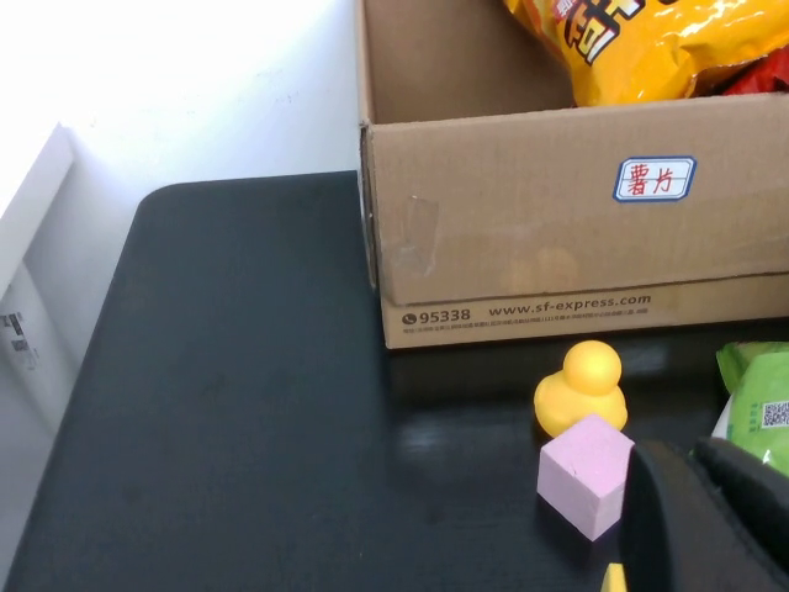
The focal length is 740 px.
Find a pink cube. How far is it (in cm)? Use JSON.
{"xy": [586, 475], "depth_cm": 33.3}
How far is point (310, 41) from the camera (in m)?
0.545
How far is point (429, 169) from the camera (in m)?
0.358
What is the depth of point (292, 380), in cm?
43.2
